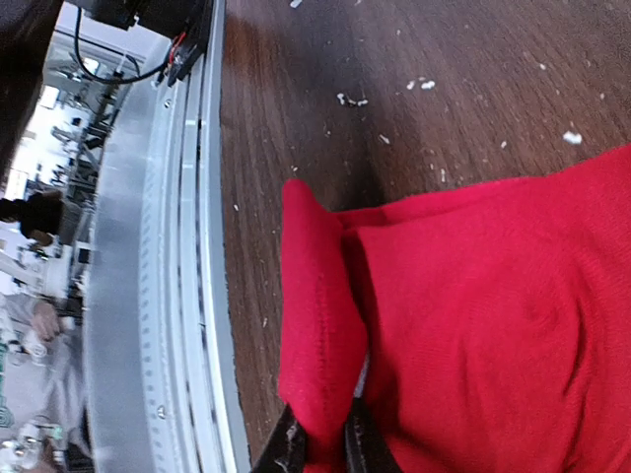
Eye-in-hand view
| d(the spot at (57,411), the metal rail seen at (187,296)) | 86 centimeters |
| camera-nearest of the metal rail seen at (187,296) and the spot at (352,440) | The spot at (352,440) |
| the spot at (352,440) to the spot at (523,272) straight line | 6 centimeters |
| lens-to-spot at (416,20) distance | 11 centimeters |
